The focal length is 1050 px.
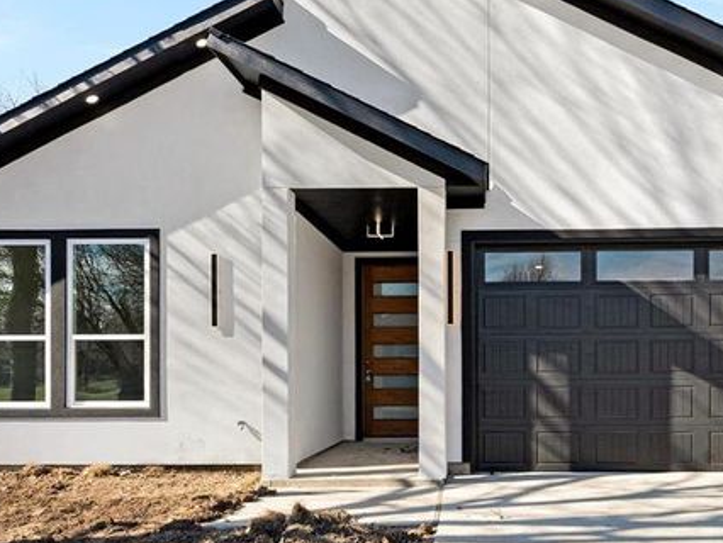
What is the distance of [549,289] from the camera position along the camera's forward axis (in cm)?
1055

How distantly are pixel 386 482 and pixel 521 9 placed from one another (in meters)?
4.87

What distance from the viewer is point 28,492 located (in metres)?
10.2

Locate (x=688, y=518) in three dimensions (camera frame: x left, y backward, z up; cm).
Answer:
(-263, -842, -198)

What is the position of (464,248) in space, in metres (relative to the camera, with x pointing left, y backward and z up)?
(-1.04, -10.56, 0.24)

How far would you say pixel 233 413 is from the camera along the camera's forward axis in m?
11.1

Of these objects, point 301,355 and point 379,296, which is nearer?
point 301,355

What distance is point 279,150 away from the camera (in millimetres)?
9860

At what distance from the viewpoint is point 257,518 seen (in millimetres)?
8072

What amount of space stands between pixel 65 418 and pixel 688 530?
6.41 metres

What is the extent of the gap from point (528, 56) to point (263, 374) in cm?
412

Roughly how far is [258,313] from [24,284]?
2.48 metres

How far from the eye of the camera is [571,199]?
10428 mm

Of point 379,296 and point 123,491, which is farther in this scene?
point 379,296

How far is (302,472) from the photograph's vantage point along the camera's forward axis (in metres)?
10.5

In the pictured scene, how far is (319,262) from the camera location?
1176 cm

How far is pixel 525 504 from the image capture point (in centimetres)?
904

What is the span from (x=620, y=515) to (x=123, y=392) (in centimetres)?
531

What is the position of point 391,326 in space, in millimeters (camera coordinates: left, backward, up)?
(-377, -13018, -672)

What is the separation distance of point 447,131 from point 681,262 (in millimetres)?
2725

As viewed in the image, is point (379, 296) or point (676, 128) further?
point (379, 296)
